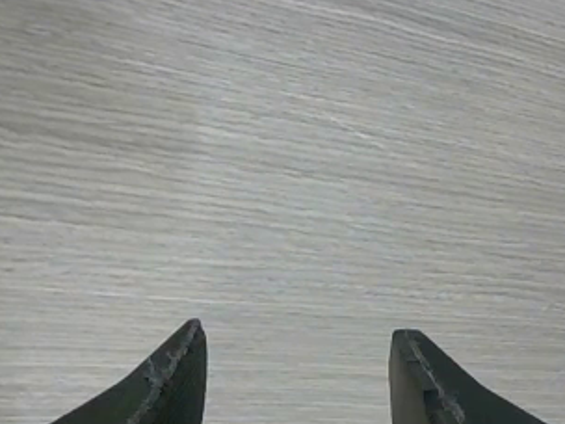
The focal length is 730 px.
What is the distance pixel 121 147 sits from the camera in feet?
0.858

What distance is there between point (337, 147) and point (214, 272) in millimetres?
68

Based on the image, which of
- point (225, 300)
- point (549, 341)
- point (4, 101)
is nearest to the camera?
point (4, 101)

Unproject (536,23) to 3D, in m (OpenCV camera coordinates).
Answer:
(0.105, -0.078, 0.300)

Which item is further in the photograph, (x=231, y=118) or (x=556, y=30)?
(x=556, y=30)

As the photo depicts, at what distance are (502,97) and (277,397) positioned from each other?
0.524ft

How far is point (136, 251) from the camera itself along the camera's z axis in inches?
10.79

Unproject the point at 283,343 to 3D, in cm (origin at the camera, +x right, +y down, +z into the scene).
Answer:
(0.1, 5.5, 30.6)

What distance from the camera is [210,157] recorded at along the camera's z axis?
27.3 centimetres

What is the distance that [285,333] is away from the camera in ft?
1.002

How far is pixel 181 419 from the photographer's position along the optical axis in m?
0.111

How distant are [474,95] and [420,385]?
0.718ft

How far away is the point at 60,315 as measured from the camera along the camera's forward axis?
0.272m

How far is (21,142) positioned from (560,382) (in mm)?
282

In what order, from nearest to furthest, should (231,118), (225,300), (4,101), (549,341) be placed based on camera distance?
(4,101) < (231,118) < (225,300) < (549,341)

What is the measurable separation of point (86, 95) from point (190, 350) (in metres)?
0.150

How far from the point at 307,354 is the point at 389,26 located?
0.139 meters

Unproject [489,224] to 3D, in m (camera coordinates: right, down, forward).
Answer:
(0.093, 0.006, 0.323)

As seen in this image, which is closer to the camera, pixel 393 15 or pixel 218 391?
pixel 393 15

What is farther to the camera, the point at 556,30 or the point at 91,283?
the point at 556,30

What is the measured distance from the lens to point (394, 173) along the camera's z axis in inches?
11.79

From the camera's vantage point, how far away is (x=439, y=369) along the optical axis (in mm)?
112

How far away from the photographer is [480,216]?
1.049 ft
